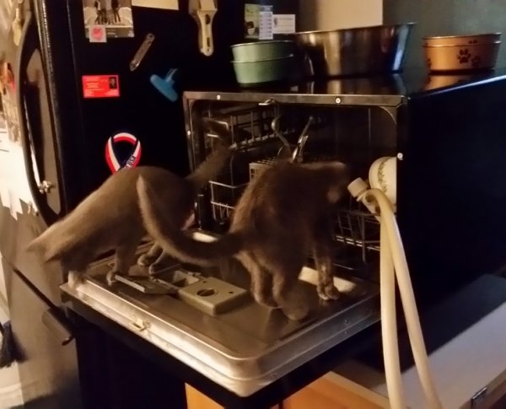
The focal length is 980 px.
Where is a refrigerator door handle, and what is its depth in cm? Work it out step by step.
Position in the image: (27, 128)
Edge pixels: (25, 12), (47, 224)
Size in the image = sqrt((47 - 25)^2 + (224 - 12)^2) = 213 px
Physical size ≈ 52.4 cm
Distance = focal length * physical size / size in the image = 980 * 52.4 / 213 = 241.1 cm
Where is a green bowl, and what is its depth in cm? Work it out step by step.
Position in the image: (262, 50)
Edge pixels: (232, 53), (294, 46)
Size in the image = sqrt((294 - 232)^2 + (53 - 46)^2) = 62 px
Physical size ≈ 14.8 cm
Distance = focal length * physical size / size in the image = 980 * 14.8 / 62 = 233.9 cm
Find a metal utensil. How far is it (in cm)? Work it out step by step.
Position in the image: (354, 50)
Edge pixels: (304, 55), (405, 45)
Size in the image = sqrt((405 - 304)^2 + (55 - 45)^2) = 101 px
Physical size ≈ 24.1 cm
Distance = focal length * physical size / size in the image = 980 * 24.1 / 101 = 233.8 cm
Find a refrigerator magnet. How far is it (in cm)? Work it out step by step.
Position in the image: (122, 153)
Edge pixels: (110, 171), (133, 136)
Size in the image = sqrt((133 - 110)^2 + (171 - 136)^2) = 42 px
Physical size ≈ 10.3 cm
Distance = focal length * physical size / size in the image = 980 * 10.3 / 42 = 240.3 cm
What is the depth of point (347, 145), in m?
2.44
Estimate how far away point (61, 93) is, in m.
2.30
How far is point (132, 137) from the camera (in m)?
2.42
